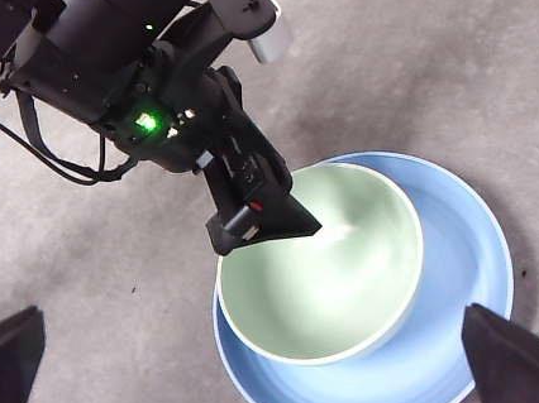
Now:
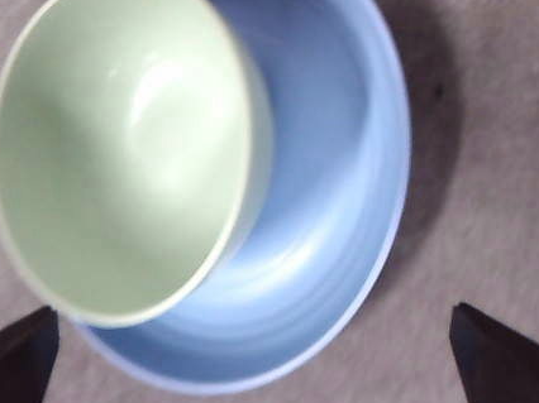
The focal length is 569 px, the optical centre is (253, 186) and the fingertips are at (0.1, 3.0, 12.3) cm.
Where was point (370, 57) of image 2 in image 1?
[483, 248]
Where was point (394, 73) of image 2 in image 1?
[503, 255]
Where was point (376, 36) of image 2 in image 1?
[493, 230]
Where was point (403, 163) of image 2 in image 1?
[507, 307]
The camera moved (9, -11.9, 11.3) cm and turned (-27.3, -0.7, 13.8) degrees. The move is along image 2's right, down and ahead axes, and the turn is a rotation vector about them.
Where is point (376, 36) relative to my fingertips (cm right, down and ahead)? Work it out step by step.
Same point in image 1: (493, 230)
Lens distortion: small
Corrected for the turn = (493, 230) rotated by (27.3, 0.7, -13.8) degrees = (497, -122)
Shift in y = -122 - 36 = -158 px
Pixels from centre = -122 - 186 = -308 px
Depth = (focal length * move down - pixels from centre * move ahead) / shift = (569 * (-11.9) - (-308) * 11.3) / (-158) = (-6771.1 - (-3480.4)) / (-158) = -3290.7 / (-158) = 20.8 cm
Right of the camera = (x - centre x) * depth / focal length = (376 - 253) * 20.8 / 569 = 4.5 cm
Down from the camera = (y - centre y) * depth / focal length = (36 - 186) * 20.8 / 569 = -5.5 cm
Offset = (right, down, depth) - fingertips = (4.5, -5.5, 20.8) - (0.1, 3.0, 12.3) = (4.4, -8.5, 8.5) cm
Would the fingertips close on that exact spot? no
